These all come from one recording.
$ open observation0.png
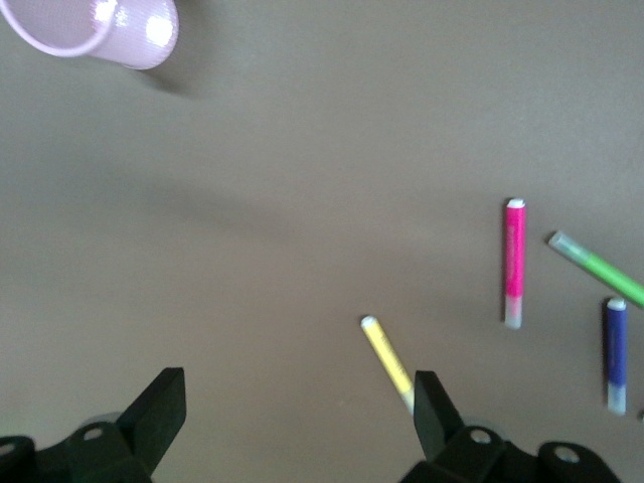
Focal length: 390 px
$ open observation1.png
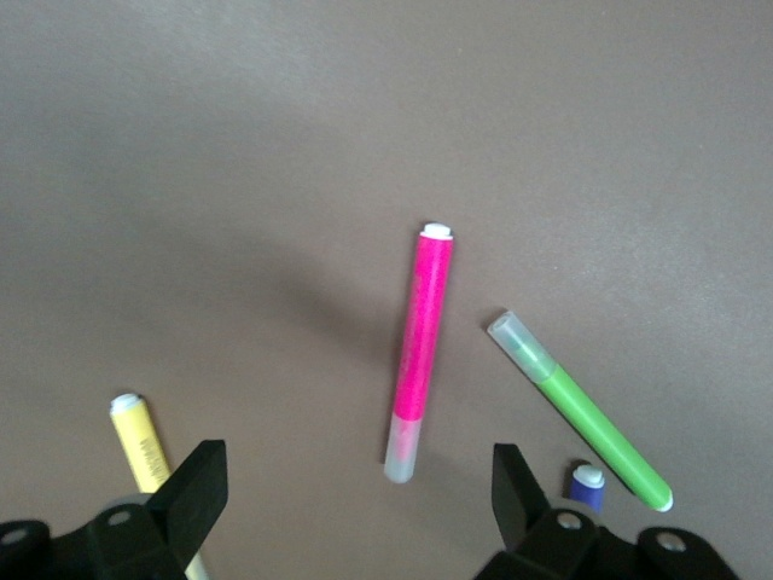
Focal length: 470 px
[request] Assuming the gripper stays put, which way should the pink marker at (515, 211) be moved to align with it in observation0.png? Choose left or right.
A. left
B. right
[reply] A.
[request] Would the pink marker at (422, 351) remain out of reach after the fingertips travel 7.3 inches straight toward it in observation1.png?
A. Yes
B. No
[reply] B.
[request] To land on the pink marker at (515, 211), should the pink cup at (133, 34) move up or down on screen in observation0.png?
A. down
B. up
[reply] A.
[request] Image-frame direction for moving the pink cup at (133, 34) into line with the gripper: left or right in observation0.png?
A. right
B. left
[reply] A.
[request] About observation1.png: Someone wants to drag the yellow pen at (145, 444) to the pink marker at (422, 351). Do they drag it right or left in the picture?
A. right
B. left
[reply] A.
